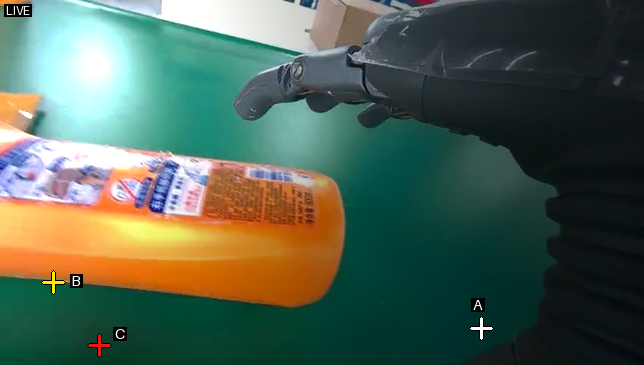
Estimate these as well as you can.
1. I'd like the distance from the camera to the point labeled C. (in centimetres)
16.2 cm
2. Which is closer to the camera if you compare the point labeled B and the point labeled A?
the point labeled B
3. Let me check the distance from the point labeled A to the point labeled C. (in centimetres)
24.7 cm
